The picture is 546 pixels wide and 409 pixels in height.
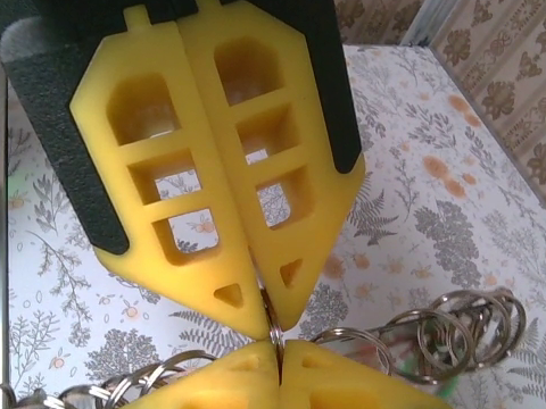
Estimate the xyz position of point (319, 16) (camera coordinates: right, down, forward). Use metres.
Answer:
(0.008, -0.031, 0.072)

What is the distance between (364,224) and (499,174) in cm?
27.7

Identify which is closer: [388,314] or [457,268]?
[388,314]

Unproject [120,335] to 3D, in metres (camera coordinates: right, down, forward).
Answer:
(-0.138, 0.118, 0.402)

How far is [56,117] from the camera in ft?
0.223

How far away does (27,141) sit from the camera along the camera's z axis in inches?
19.23

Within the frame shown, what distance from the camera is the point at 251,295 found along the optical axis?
0.280 feet

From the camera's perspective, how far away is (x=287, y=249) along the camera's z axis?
0.084 metres

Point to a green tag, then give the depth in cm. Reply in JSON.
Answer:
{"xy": [448, 385], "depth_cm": 46.0}

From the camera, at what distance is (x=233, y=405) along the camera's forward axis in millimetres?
72

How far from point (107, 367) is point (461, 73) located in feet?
2.554

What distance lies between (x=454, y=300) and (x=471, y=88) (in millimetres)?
470

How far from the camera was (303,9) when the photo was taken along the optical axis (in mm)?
71

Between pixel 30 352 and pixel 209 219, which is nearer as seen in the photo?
pixel 30 352

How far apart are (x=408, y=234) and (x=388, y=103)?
0.803ft

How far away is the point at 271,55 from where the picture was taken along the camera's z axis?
74 mm

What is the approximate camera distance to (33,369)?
368 millimetres
